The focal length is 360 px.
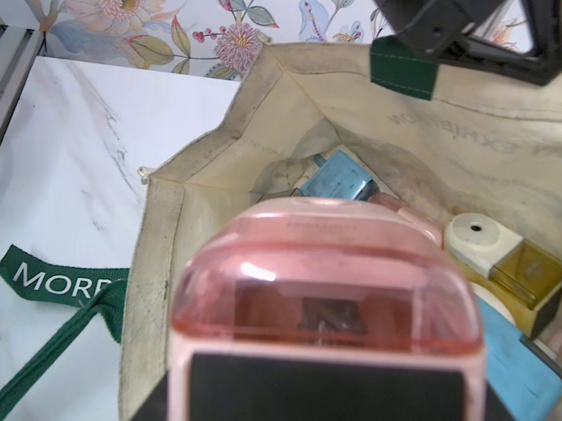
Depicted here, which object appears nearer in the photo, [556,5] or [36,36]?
[556,5]

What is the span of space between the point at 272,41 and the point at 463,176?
437 millimetres

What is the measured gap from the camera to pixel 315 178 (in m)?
0.377

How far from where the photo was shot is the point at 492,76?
7.02 inches

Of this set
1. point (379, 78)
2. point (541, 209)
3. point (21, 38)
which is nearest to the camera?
point (379, 78)

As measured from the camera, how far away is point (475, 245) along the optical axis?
0.283 m

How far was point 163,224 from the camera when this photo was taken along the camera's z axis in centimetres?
25.2

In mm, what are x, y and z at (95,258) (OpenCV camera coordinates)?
(-160, 36, 336)

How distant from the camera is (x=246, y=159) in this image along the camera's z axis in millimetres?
285

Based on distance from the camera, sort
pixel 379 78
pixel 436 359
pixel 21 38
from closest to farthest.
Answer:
pixel 436 359, pixel 379 78, pixel 21 38

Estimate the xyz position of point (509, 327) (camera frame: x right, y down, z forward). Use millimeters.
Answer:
(160, 75, 252)

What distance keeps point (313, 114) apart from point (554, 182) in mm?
186

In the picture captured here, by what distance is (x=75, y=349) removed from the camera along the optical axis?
0.956 feet

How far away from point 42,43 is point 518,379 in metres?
0.658

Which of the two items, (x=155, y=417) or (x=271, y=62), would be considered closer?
(x=155, y=417)

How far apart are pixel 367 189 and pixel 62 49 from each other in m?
0.496

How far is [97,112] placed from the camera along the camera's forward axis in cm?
44.8

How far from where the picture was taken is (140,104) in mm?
480

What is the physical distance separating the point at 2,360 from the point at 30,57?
37.5cm

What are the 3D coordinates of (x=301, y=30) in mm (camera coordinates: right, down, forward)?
(35, -294, 587)

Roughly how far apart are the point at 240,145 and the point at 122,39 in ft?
1.322

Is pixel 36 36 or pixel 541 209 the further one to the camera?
pixel 36 36

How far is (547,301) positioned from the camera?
25.6cm
